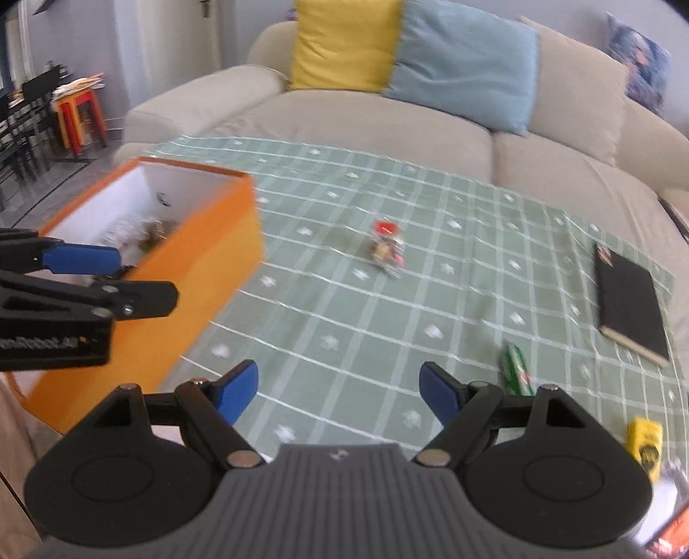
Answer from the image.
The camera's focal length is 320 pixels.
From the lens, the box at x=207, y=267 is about 0.289 meters away.
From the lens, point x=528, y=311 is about 0.339 meters away.
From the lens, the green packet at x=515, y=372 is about 0.267 meters away.
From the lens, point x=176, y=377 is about 0.278 meters away.
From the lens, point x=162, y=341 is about 0.258 meters away.
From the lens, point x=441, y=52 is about 0.711 meters away.
